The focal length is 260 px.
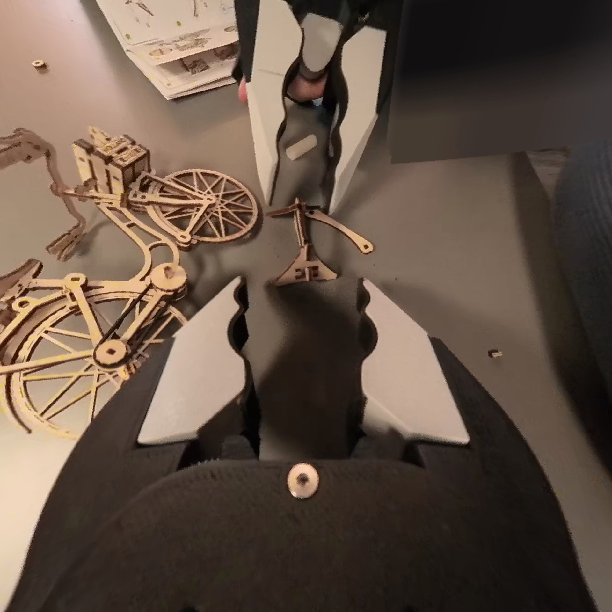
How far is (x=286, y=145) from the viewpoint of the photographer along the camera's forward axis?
216 millimetres

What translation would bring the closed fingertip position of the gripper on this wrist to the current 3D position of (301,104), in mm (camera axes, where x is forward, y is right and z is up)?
(84, -4, 170)

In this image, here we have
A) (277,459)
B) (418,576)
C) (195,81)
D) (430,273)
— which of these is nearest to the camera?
(418,576)

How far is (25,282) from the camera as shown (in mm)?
115

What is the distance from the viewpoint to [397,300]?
0.555 ft

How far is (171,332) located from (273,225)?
9.8cm

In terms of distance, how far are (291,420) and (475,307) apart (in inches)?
5.46

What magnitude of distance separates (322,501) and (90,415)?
0.116 m

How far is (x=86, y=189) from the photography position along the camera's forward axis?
14.8cm

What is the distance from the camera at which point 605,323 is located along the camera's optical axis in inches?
5.66

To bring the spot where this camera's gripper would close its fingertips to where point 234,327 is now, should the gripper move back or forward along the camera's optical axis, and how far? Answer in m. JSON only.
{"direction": "back", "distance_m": 0.055}

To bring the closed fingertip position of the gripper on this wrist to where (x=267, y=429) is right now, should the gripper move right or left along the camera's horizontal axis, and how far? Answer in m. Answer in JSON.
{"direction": "left", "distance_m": 0.020}

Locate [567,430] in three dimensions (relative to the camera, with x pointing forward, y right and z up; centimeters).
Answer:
(14.5, 14.8, -7.1)

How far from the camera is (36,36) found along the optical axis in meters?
0.246

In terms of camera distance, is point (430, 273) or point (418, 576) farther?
point (430, 273)

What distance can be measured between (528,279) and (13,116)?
0.414 m

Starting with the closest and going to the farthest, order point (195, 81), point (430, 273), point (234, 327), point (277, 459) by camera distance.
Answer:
point (234, 327) < point (277, 459) < point (430, 273) < point (195, 81)

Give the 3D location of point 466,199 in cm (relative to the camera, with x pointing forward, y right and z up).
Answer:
(20.7, 13.0, 8.6)

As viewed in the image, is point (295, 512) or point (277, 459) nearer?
point (295, 512)

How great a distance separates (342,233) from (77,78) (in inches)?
10.91

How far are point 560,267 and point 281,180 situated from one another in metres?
0.217

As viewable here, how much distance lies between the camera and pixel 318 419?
0.456 ft

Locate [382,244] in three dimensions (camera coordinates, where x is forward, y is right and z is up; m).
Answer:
(0.185, 0.055, 0.044)

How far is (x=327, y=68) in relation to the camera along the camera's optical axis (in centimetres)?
18.3

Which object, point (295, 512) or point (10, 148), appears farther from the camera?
point (10, 148)

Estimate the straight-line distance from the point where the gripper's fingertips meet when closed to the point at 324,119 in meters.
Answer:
0.174

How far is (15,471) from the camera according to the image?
12.0cm
